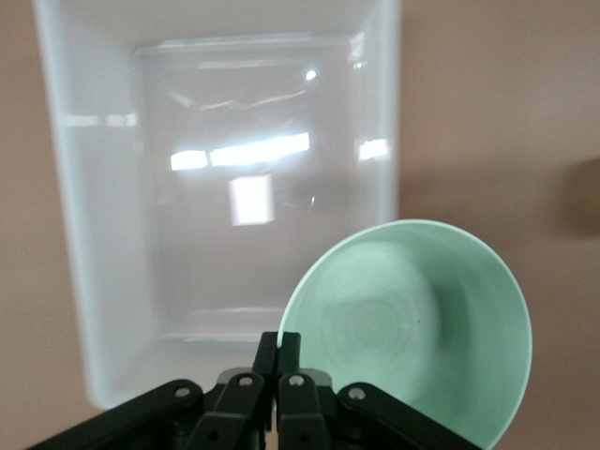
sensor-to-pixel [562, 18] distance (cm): 32.3
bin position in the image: [103, 233]
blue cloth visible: No.
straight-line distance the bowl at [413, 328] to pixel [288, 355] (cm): 9.9
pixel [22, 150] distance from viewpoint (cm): 36.5
